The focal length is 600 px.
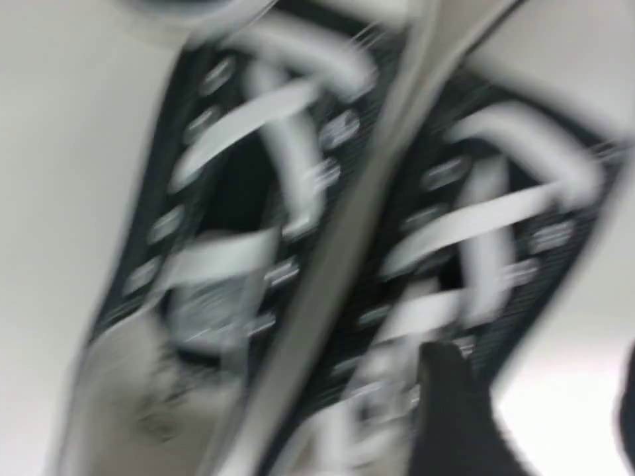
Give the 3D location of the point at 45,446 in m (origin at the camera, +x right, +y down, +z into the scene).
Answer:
(-0.130, 0.099, 0.281)

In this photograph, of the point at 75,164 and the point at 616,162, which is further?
the point at 75,164

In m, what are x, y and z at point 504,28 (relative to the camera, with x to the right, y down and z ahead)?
(0.081, -0.091, 0.267)

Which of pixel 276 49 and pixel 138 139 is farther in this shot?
pixel 138 139

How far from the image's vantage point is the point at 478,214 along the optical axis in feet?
0.693

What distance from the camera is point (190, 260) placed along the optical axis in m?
0.202

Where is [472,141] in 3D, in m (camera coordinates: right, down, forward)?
(0.054, -0.034, 0.211)

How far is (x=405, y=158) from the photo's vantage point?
0.215m

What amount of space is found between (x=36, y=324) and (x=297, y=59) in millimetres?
175

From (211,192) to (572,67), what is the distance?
17.2cm

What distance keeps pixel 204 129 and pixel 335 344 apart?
8.8 centimetres

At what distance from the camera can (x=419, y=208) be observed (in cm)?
21.1

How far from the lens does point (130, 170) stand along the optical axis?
27.2 centimetres

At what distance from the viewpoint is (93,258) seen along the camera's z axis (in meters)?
0.275

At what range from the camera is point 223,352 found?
208 mm

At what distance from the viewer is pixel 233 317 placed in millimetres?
205

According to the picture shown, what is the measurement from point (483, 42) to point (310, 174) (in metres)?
0.117

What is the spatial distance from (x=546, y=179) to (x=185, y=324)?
136 millimetres

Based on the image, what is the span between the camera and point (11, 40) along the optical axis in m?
0.266

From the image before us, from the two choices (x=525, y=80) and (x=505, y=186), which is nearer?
(x=505, y=186)

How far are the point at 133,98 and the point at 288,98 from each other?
0.098 metres
